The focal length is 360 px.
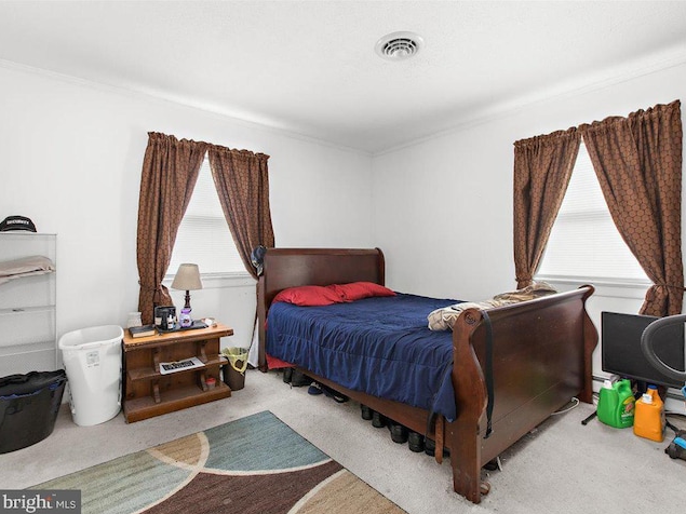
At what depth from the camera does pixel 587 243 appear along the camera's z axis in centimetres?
309

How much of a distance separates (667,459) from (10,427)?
386 centimetres

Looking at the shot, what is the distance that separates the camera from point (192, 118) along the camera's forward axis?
3.48 m

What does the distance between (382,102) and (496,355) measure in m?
2.53

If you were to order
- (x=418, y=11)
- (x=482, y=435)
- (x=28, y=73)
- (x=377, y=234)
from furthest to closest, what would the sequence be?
(x=377, y=234), (x=28, y=73), (x=418, y=11), (x=482, y=435)

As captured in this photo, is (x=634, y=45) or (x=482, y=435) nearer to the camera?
(x=482, y=435)

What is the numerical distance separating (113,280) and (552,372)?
11.4 ft

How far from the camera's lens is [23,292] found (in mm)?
2689

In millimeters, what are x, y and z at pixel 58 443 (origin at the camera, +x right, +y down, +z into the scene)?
(-1789, 1173, 2263)

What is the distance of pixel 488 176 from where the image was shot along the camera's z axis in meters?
3.67

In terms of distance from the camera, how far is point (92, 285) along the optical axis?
2967 millimetres

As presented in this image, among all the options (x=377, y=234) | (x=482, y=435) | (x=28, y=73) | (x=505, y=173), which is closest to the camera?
(x=482, y=435)

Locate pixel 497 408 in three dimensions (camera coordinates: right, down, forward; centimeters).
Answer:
(82, 80, 190)

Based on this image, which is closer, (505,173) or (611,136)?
(611,136)

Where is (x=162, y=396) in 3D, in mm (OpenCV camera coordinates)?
(-1410, 1093, 2811)

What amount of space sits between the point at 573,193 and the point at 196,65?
3.27m

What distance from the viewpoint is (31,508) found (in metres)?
1.69

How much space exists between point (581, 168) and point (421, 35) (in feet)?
6.00

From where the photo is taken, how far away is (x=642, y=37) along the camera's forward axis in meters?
2.36

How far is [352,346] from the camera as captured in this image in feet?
8.04

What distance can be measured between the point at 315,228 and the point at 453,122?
1.95m

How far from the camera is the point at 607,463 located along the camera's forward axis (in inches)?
80.5

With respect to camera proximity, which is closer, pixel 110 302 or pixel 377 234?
pixel 110 302
